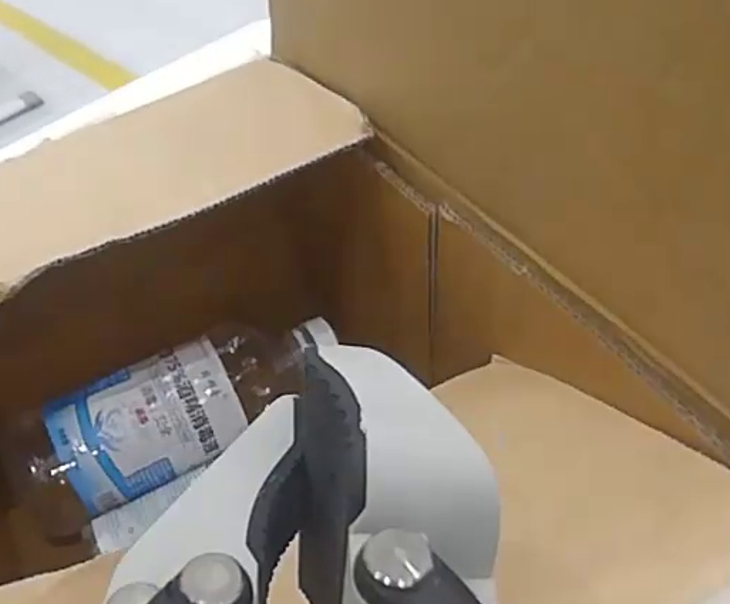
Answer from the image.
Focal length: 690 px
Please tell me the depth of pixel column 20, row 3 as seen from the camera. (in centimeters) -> 265.1 cm
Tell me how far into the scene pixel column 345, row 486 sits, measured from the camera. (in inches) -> 3.7 in
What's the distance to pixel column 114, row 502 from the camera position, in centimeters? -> 31.9 cm
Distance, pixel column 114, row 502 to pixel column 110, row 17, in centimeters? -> 249.1 cm
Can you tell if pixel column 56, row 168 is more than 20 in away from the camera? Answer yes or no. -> no
